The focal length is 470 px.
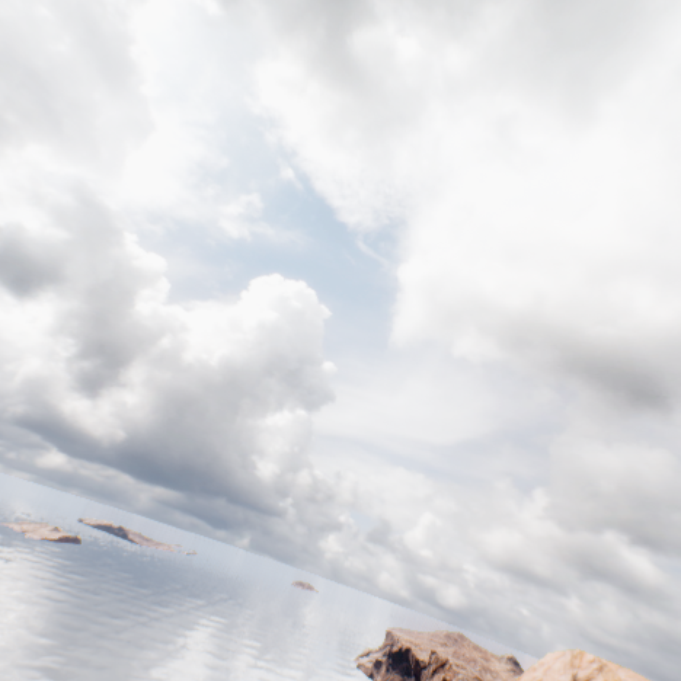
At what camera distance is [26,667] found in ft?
267

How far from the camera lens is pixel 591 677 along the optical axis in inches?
1973

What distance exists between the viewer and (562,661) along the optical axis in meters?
54.5

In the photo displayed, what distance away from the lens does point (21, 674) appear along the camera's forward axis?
258ft

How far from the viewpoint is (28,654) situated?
3406 inches

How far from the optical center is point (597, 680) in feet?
162

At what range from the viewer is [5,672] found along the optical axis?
254ft
